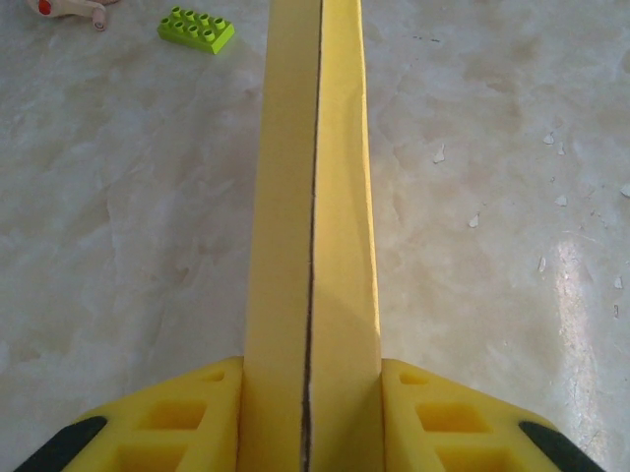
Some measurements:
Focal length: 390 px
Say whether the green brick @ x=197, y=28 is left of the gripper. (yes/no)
yes
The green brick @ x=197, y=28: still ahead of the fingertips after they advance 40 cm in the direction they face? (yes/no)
no
